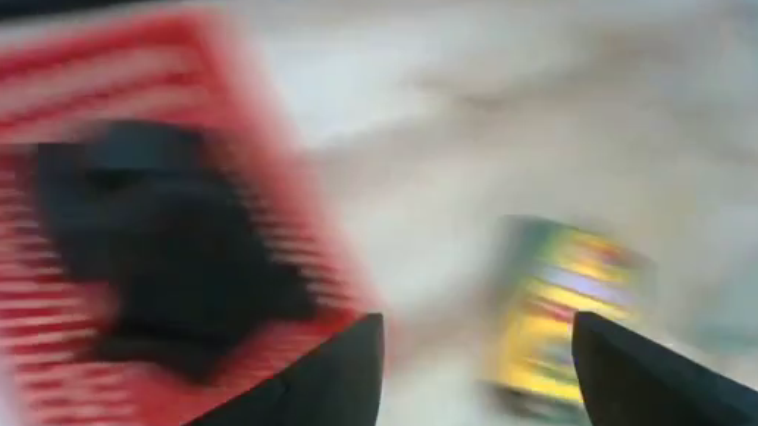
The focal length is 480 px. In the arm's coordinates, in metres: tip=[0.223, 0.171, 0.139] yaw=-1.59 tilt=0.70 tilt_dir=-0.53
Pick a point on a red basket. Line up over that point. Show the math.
Red basket: at (59, 328)
Going straight down, the gripper lands at: (350, 352)
Offset right in the picture ~ -0.120 m
Offset up in the picture ~ 0.007 m
Picture right, in the arm's axes = (cos(yaw), sin(yaw)) = (cos(-1.59), sin(-1.59)) = (-0.019, -1.000)
Picture up, in the arm's axes = (-sin(yaw), cos(yaw)) = (1.000, -0.019)
Move = offset right * picture right + offset up * picture up = -0.120 * (-0.019, -1.000) + 0.007 * (1.000, -0.019) = (0.009, 0.120) m
New position = tip + move = (0.223, 0.171) + (0.009, 0.120) = (0.232, 0.291) m
Distance to move = sqrt(0.009**2 + 0.120**2) = 0.120 m
Lined up to begin with (within 0.02 m)? 0.120 >= 0.02, so no
